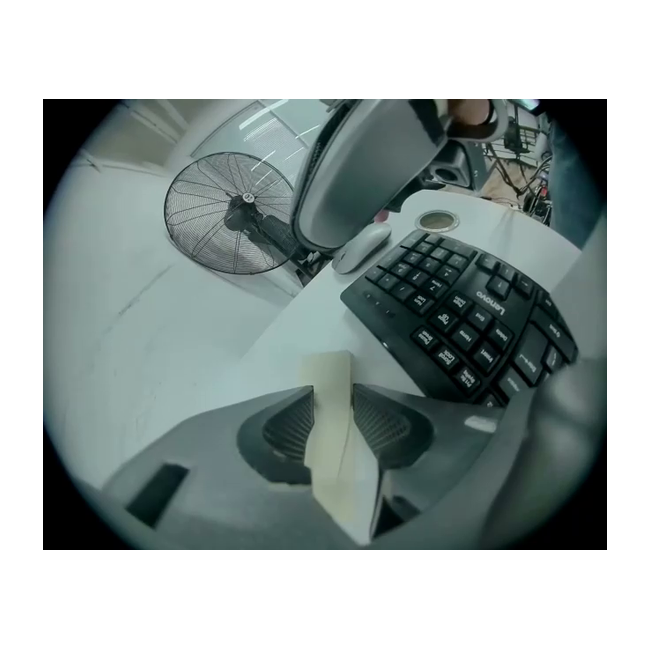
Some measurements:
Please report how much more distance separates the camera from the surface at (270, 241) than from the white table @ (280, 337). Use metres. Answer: 0.465
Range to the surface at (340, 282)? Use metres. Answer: 0.194
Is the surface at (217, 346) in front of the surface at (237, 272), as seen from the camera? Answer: Yes
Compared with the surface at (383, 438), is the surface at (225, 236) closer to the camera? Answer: No
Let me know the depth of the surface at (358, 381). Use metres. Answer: 0.114
